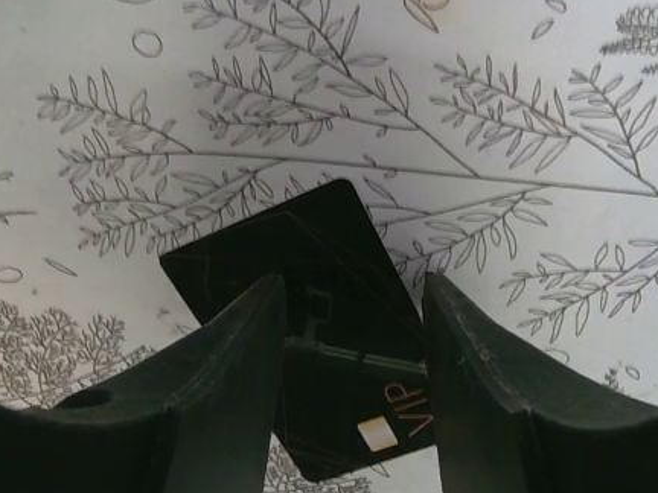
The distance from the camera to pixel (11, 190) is 14.8 centimeters.
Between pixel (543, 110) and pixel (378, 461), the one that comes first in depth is pixel (543, 110).
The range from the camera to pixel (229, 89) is 13.2 centimeters.
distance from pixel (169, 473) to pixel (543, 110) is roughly 10.5 centimeters
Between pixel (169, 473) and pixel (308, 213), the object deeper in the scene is pixel (308, 213).
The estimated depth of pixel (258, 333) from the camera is 11.5 centimeters.
